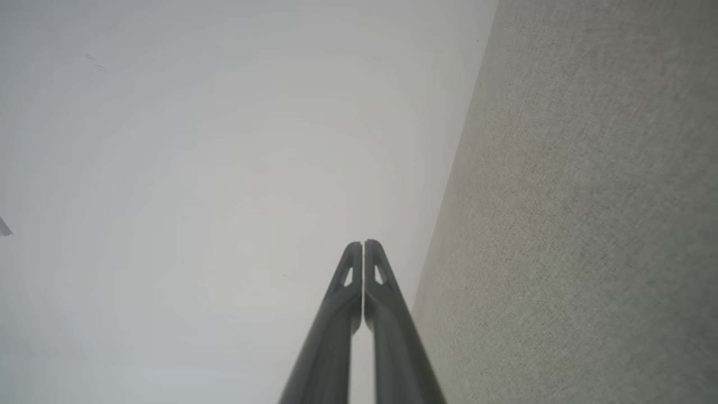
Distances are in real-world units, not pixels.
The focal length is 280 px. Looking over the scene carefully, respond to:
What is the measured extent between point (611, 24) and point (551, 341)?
197mm

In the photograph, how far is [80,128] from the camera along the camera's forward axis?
508mm

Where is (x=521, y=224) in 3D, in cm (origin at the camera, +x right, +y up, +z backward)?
(13.0, -2.0, -22.0)

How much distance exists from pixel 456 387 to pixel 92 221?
2.469 ft

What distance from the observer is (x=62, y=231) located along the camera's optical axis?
57.9 cm

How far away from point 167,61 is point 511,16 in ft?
1.747

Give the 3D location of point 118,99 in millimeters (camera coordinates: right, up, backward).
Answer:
(-442, 185, -495)

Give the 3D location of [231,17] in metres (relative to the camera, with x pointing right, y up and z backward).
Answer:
(-0.212, 0.305, -0.458)

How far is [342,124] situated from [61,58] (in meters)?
0.510

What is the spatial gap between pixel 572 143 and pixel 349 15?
43.2cm

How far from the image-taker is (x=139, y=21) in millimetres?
451

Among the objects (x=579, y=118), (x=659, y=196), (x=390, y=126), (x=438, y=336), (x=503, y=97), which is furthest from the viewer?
(x=390, y=126)

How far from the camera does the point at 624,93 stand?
14.2 cm

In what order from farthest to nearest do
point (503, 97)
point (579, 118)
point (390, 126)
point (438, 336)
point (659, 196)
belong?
point (390, 126) > point (438, 336) > point (503, 97) > point (579, 118) > point (659, 196)

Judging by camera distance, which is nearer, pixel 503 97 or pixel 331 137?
pixel 503 97

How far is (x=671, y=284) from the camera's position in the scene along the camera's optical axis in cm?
11.5

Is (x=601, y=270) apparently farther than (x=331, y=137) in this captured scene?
No

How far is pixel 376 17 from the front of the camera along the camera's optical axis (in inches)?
18.58

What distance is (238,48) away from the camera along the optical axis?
47.6 centimetres

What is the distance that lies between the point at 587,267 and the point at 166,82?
2.077ft

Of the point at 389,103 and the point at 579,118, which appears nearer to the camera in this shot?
the point at 579,118

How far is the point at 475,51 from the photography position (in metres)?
0.507

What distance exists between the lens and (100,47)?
461 millimetres
